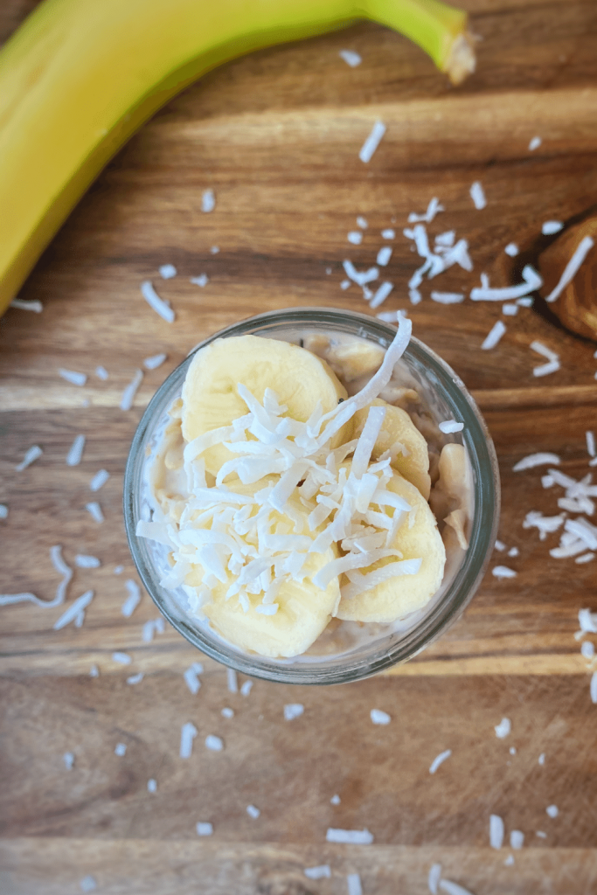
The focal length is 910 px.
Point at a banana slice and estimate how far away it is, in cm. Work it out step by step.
Position in the image: (289, 597)
Endpoints: (259, 655), (296, 493)
Apparent size = sqrt((296 - 259)^2 + (655 - 493)^2) = 166 px
Physical size: about 3.1 cm
Depth = focal length * physical size / apparent size = 910 * 3.1 / 166 = 17.0 cm
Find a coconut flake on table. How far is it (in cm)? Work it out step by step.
Position in the image: (509, 290)
Endpoints: (471, 297), (542, 280)
Apparent size = sqrt((542 - 471)^2 + (297 - 280)^2) = 73 px
Physical size: about 1.8 cm
Depth = focal length * physical size / apparent size = 910 * 1.8 / 73 = 22.4 cm
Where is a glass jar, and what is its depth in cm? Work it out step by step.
Position in the image: (389, 638)
Endpoints: (212, 657), (440, 359)
Apparent size = sqrt((440 - 212)^2 + (657 - 359)^2) = 375 px
Physical size: about 7.6 cm
Depth = focal length * physical size / apparent size = 910 * 7.6 / 375 = 18.4 cm
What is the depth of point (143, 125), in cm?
22.8
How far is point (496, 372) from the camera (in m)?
0.221
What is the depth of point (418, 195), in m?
0.224
